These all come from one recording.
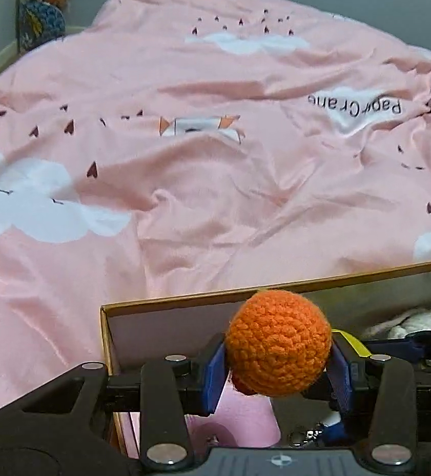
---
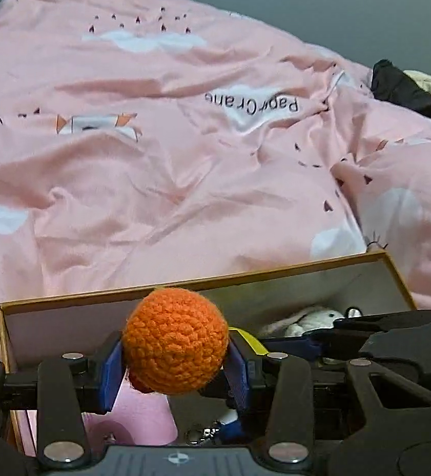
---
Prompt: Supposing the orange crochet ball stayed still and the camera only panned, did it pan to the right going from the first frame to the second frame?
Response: yes

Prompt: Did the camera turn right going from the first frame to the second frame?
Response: yes

